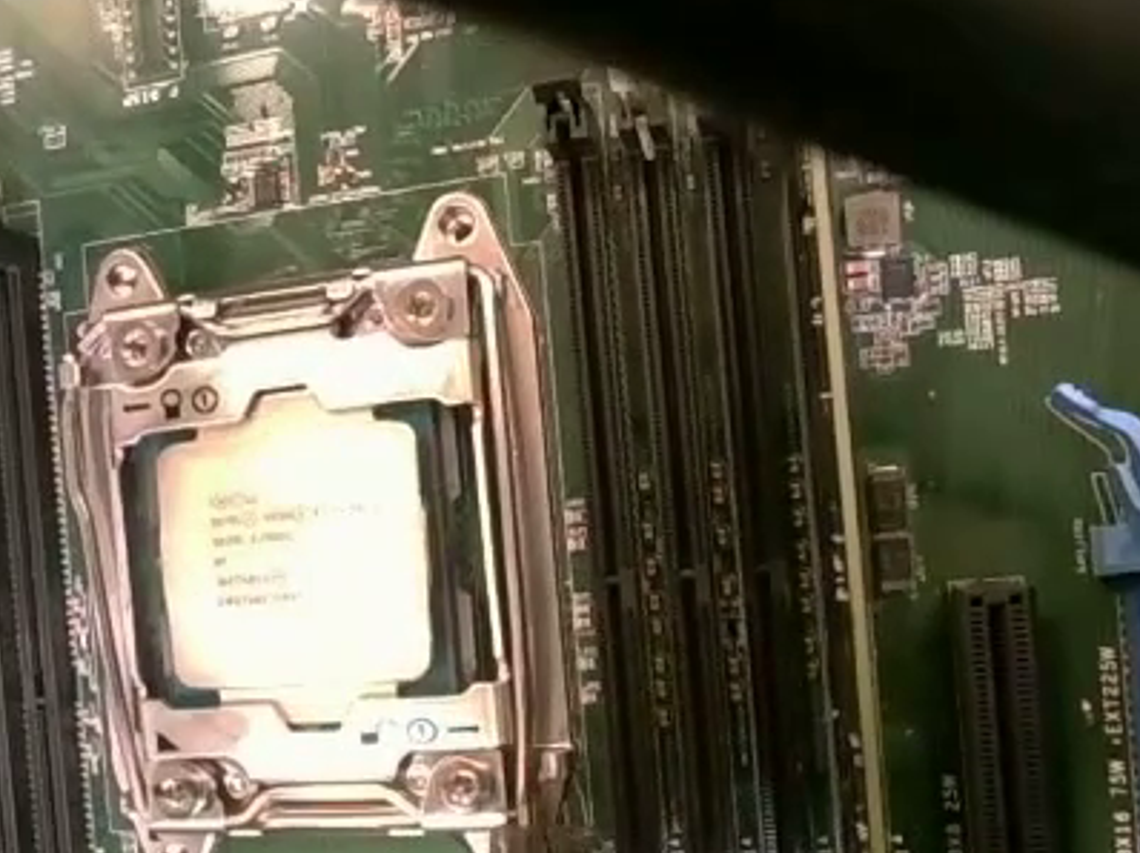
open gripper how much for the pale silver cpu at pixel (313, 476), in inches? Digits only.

2.9

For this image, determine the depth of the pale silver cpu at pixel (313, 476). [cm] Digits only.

16.5

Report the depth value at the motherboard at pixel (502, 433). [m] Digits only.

0.162

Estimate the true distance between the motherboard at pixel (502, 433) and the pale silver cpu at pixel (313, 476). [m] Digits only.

0.028

